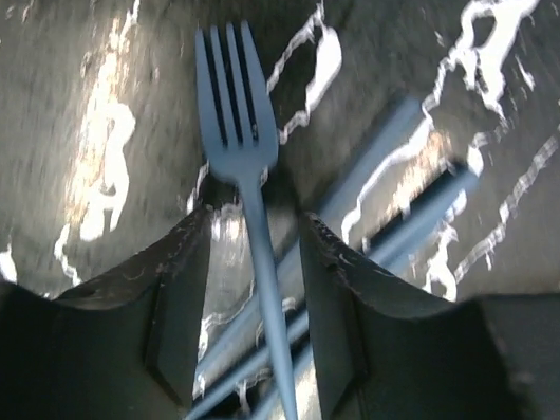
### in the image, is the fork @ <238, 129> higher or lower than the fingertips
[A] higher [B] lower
A

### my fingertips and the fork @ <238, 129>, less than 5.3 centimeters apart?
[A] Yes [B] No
A

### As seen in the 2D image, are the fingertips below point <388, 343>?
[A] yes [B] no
B

